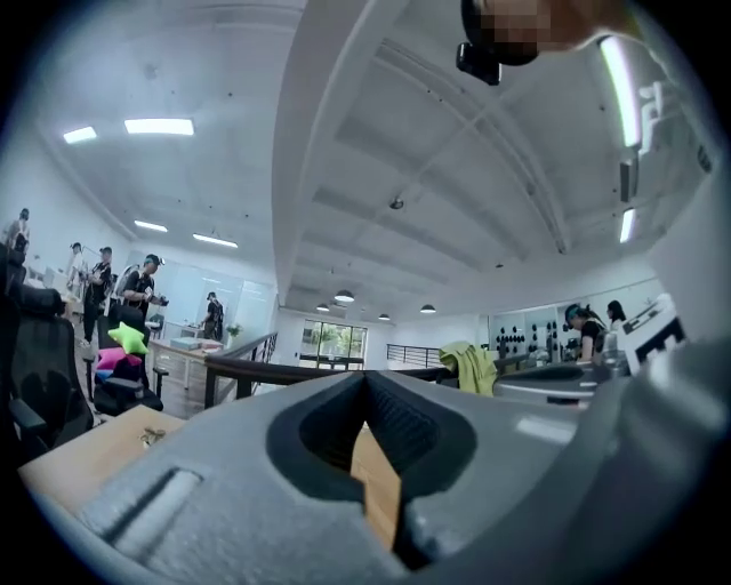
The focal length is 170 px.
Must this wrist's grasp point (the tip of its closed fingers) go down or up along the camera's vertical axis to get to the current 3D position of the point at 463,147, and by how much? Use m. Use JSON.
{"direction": "up", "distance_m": 1.925}

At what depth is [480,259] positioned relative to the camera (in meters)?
4.812

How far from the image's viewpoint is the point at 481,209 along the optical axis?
2.818 meters

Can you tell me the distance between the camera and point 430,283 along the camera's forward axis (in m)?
6.517

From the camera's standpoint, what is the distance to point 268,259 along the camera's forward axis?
4.929 meters

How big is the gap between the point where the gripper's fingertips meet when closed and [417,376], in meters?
0.975

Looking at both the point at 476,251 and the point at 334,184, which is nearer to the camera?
the point at 334,184

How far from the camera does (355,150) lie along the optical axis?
6.798ft

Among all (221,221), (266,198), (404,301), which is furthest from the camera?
(404,301)

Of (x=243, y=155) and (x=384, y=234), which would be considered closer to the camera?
(x=243, y=155)

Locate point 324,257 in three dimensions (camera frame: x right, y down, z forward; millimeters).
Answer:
(-1242, -918, 5172)

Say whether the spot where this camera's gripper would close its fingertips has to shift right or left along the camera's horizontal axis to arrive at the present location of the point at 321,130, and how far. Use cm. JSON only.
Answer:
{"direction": "left", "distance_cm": 57.8}

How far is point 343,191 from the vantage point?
292.1 cm

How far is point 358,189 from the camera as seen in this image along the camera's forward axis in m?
2.854

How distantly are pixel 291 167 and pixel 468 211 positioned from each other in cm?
329.6

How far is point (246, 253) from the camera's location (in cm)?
458.1

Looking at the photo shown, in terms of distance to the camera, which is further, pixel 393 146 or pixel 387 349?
pixel 387 349

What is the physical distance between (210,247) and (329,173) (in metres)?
4.280

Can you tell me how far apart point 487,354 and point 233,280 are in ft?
18.815

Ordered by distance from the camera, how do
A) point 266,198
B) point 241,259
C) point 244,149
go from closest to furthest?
point 244,149 → point 266,198 → point 241,259

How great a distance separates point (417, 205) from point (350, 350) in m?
6.944

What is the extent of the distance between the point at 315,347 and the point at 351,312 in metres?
2.283

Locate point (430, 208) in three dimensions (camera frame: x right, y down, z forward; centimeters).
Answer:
(128.2, -156.9, 313.0)

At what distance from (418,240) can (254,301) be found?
486.0cm

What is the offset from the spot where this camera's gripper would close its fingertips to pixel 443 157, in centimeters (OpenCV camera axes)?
(110.0, -190.0, 186.1)

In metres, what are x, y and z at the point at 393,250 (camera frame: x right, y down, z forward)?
(0.788, -1.031, 4.735)

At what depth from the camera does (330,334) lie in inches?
307.58
